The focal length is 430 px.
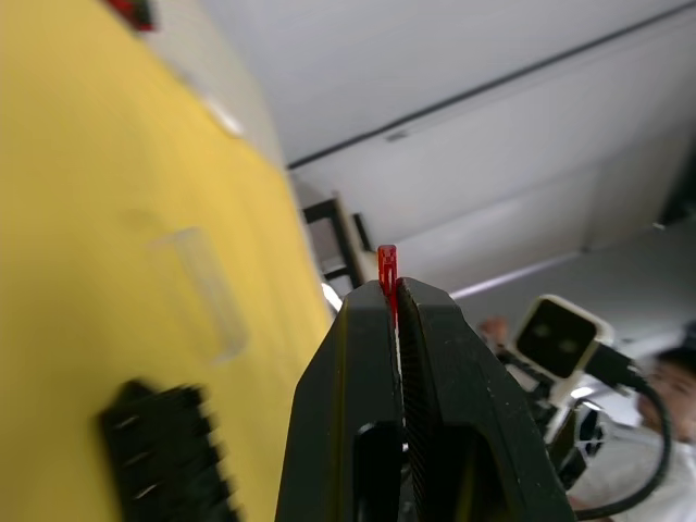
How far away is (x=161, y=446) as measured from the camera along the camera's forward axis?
19.0 cm

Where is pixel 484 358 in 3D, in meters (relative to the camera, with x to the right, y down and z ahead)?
(0.021, 0.015, 0.066)

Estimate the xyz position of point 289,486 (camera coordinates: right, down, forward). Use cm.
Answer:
(-0.7, 2.9, 5.5)

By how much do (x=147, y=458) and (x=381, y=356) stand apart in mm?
165

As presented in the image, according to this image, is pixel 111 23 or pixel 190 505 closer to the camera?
pixel 190 505

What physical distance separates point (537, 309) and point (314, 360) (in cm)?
26.1

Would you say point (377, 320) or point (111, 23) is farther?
point (111, 23)

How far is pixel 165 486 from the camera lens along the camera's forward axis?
18.3cm

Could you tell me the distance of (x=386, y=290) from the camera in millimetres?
91

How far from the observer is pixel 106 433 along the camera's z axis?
183mm

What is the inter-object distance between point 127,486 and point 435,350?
17.2 centimetres

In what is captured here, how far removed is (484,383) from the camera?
62 millimetres

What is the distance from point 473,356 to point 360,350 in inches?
0.69

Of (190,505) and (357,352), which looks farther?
(190,505)

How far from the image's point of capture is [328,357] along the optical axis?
6.9 cm

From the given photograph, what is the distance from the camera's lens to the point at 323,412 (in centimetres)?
6.2

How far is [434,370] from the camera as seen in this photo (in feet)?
0.209
